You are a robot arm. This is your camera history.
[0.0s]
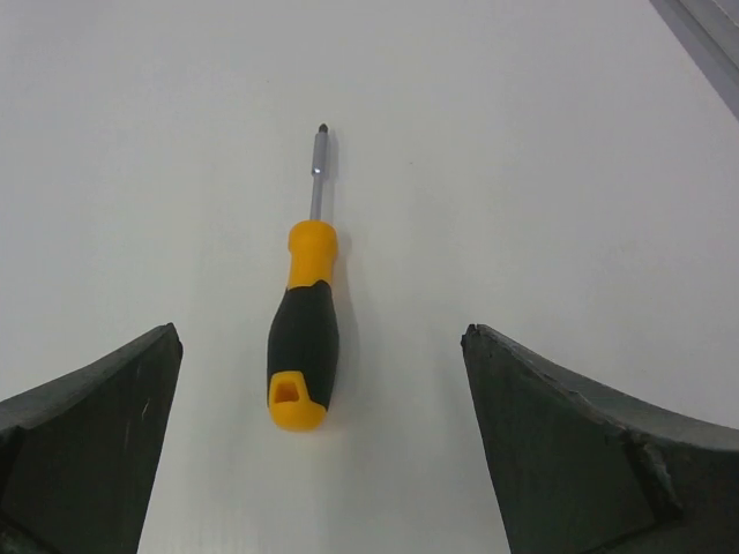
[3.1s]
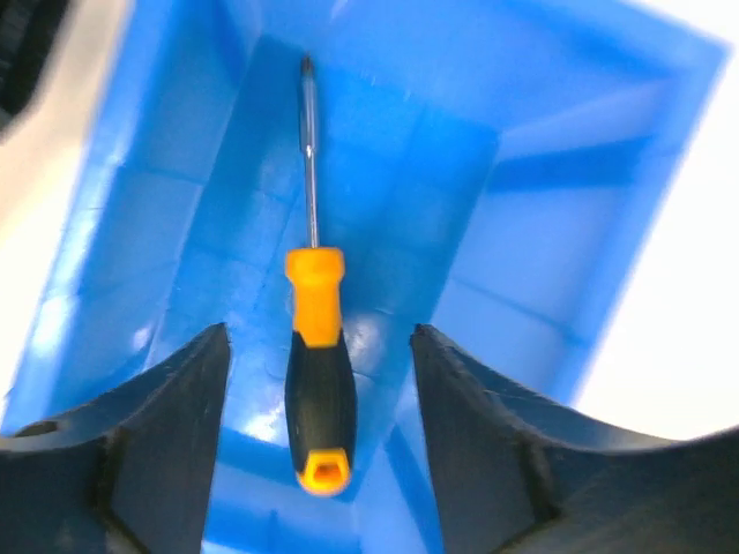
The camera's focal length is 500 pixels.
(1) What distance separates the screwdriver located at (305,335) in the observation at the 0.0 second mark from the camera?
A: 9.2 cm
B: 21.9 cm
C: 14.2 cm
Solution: B
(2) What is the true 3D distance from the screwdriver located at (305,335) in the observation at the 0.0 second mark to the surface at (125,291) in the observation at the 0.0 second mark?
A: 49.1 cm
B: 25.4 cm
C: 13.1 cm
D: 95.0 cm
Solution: C
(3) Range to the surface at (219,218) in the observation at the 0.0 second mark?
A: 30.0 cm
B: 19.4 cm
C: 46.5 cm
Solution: A
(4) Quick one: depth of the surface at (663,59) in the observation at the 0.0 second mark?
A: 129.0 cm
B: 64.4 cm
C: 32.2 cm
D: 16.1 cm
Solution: C
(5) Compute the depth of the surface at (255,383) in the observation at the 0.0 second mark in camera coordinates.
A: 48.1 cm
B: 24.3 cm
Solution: B
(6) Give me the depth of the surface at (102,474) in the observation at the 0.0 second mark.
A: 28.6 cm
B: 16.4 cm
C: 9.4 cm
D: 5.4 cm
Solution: C
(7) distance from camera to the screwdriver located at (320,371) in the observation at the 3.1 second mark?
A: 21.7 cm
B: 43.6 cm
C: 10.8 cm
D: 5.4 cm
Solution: A
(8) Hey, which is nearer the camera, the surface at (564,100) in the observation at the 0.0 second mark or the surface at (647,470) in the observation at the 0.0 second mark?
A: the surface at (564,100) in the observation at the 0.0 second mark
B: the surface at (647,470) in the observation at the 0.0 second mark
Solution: B
